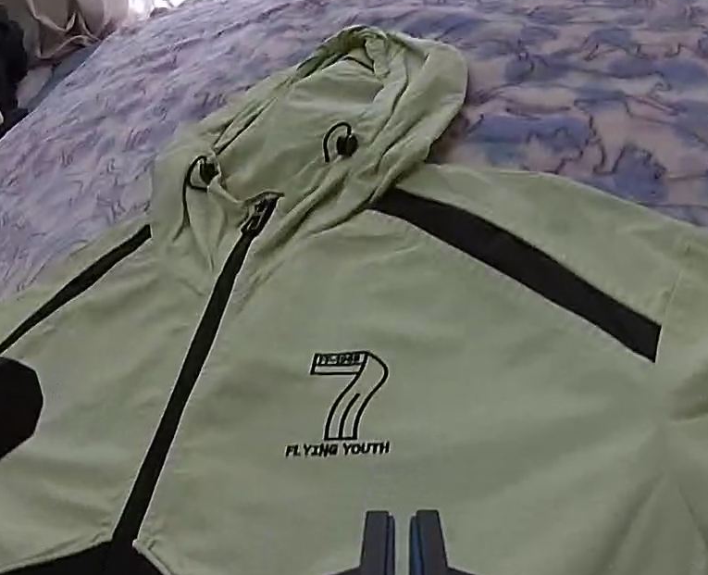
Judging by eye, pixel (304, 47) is 62.2 centimeters from the camera.
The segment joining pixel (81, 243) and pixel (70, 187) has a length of 16.5 centimeters.
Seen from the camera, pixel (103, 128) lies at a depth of 70.3 centimeters.
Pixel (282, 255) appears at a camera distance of 34.9 centimeters.
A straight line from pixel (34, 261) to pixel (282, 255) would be 33.0 centimeters long.
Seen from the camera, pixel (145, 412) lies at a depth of 29.5 centimeters.
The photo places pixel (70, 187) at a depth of 60.9 centimeters.
